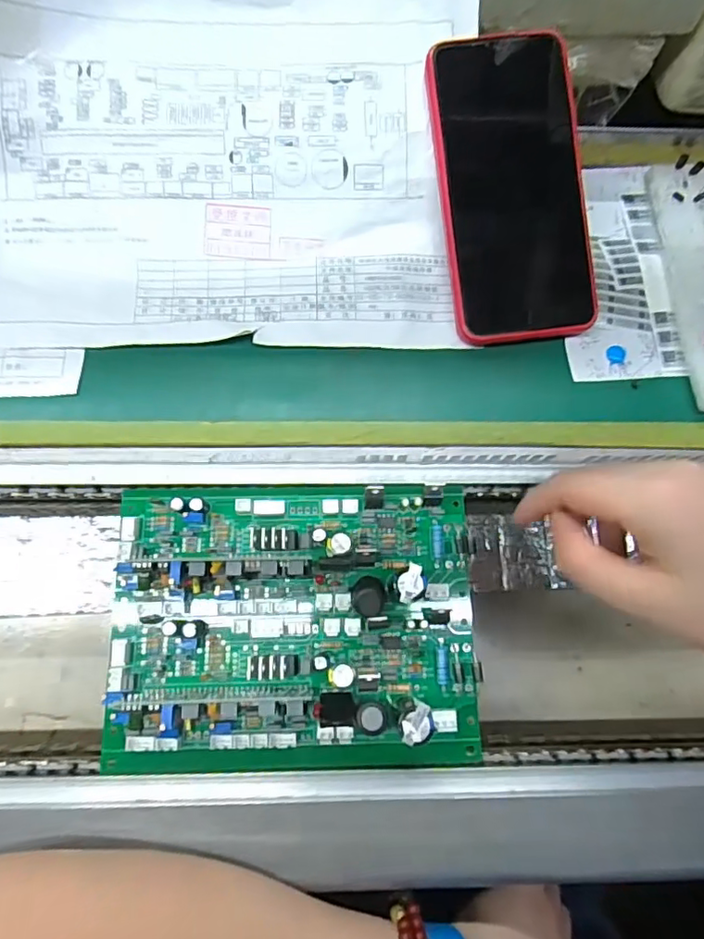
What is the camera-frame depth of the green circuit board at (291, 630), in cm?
26.9
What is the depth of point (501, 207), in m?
0.299
